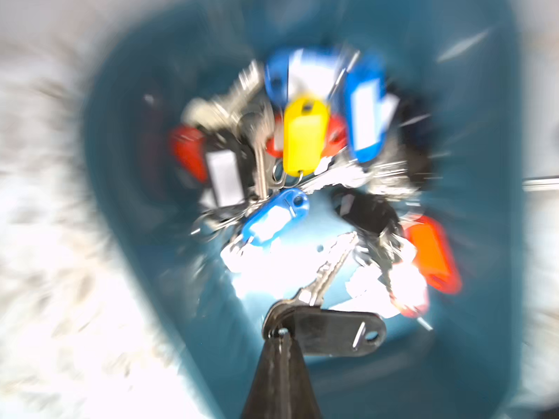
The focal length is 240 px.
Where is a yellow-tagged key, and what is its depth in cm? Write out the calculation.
Location: (306, 114)
Edges: (284, 134), (325, 141)
Apparent span = sqrt((325 - 284)**2 + (141 - 134)**2) = 42 px
True span ~ 2.3 cm
Distance from the camera = focal length * true span / apparent span = 240 * 2.3 / 42 = 13.1 cm
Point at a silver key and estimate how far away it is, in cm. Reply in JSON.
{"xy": [215, 114], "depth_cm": 13.8}
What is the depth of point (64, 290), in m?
0.17
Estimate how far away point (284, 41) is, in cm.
12.8
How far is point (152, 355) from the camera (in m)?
0.19
